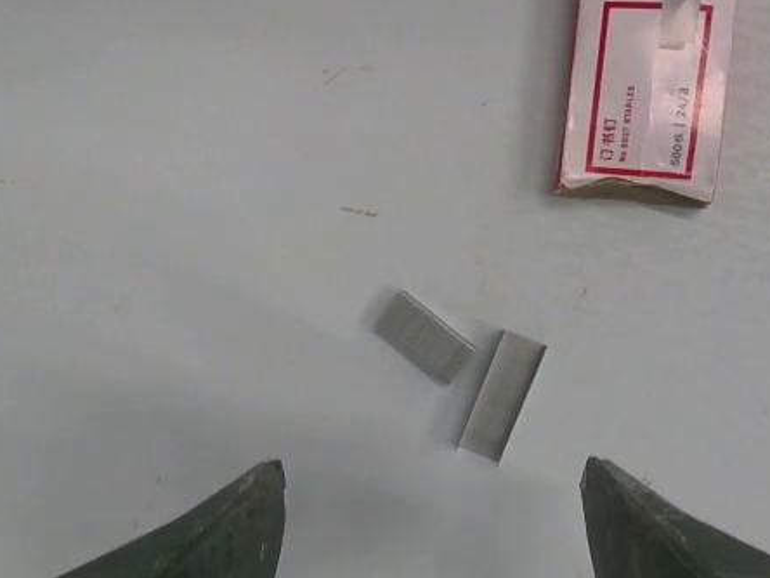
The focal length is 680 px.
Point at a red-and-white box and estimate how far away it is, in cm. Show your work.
Position in the image: (654, 26)
Edges: (574, 57), (728, 74)
Apparent span = √((728 − 574)² + (74 − 57)²) = 155 px
True span ≈ 4.0 cm
Distance = focal length × true span ÷ apparent span = 680 × 4.0 ÷ 155 = 17.5 cm
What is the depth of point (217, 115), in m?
0.19
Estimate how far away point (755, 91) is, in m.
0.17
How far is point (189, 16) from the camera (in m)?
0.19
